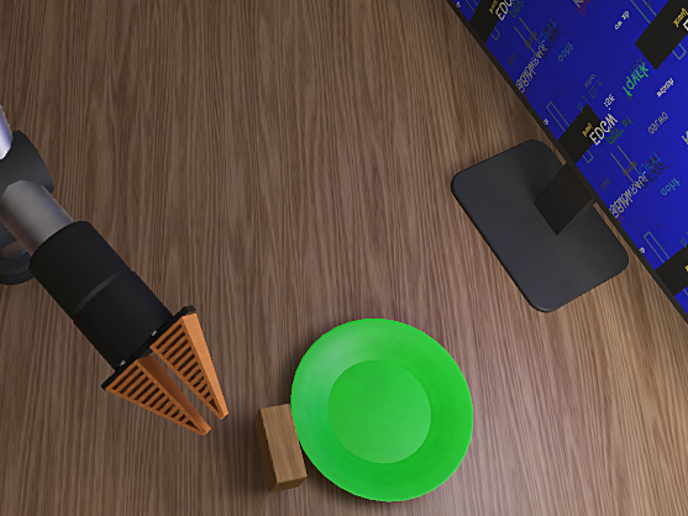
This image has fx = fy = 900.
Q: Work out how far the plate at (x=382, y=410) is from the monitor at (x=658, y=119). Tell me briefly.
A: Roughly 43.5 cm.
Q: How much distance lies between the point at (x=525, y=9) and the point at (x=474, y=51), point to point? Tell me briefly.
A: Roughly 25.7 cm in a straight line.
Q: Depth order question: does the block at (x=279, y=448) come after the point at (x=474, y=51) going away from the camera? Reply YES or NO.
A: NO
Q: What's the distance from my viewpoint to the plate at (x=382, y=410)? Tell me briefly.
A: About 101.9 cm from the camera.
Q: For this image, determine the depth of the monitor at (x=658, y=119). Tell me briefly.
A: I'd say 93.8 cm.
